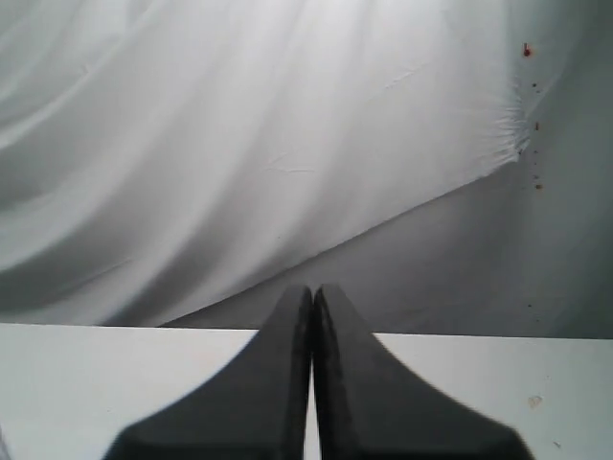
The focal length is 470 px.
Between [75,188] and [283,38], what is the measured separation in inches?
23.65

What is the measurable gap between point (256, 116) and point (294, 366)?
3.023 feet

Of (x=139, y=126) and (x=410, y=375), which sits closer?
(x=410, y=375)

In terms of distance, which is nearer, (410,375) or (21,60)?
(410,375)

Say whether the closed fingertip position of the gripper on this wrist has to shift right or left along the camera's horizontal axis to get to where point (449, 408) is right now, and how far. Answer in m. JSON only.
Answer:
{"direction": "right", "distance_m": 0.018}

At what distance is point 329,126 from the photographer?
93.8 cm

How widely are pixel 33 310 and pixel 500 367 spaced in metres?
1.14

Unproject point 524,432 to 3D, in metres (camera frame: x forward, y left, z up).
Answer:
(0.526, -0.241, -0.246)

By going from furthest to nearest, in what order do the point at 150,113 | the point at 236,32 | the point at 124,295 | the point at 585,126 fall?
1. the point at 124,295
2. the point at 150,113
3. the point at 236,32
4. the point at 585,126

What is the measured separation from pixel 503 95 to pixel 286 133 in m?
0.41

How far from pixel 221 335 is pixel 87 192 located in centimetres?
51.4

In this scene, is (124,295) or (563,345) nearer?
(563,345)

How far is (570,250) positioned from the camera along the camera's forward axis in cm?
90.7

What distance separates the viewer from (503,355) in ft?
2.16

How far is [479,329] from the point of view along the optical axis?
1030mm

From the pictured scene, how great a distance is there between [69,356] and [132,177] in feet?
1.31

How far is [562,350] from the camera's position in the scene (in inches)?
25.45

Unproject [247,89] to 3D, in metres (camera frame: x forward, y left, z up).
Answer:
(0.955, 0.118, 0.243)

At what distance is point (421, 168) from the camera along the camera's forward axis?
917 mm

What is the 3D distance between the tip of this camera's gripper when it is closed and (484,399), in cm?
55.0

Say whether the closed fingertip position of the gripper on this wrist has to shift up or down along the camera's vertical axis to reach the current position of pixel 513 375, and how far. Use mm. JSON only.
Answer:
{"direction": "down", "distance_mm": 180}

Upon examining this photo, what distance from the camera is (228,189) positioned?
3.402 feet

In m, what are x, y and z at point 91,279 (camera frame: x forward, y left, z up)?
(1.197, 0.540, -0.174)

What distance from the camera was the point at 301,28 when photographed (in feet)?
2.93

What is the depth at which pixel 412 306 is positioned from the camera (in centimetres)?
105.5

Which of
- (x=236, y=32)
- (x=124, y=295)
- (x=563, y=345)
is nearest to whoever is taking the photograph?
(x=563, y=345)

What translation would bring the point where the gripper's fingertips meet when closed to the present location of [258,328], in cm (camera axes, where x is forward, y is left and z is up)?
(106.6, 12.2, -26.3)
